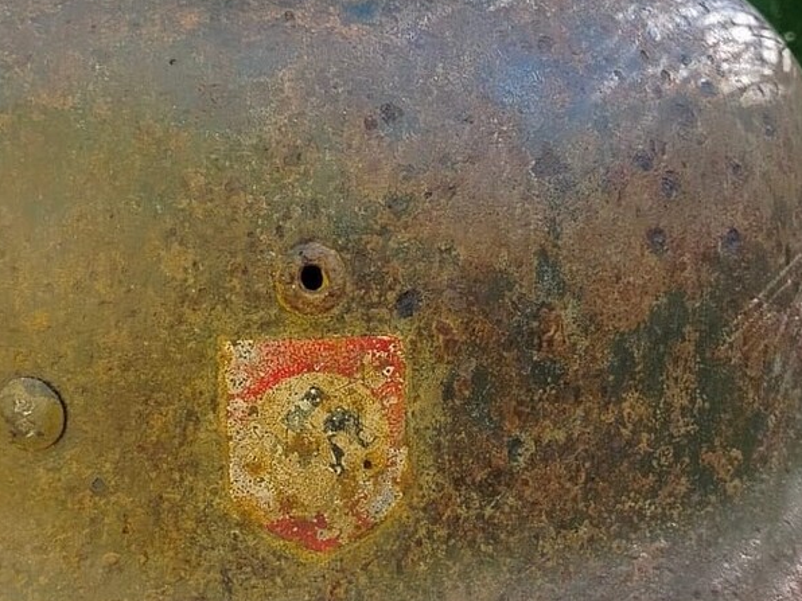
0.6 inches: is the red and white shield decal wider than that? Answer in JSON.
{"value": true}
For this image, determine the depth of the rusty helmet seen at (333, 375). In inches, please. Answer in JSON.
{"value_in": 16.6}
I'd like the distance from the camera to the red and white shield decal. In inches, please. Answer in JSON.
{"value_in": 16.6}
